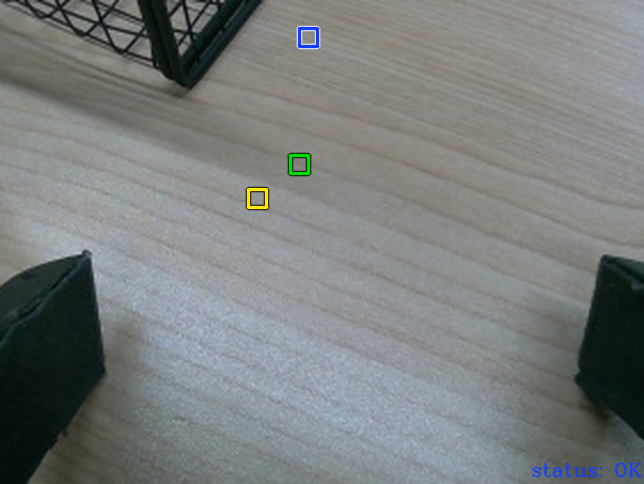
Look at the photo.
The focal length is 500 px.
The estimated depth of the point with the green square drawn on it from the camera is 11.7 centimeters.
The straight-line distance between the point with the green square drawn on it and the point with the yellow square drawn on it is 1.3 centimeters.
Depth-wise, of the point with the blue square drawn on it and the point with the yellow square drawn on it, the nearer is the point with the yellow square drawn on it.
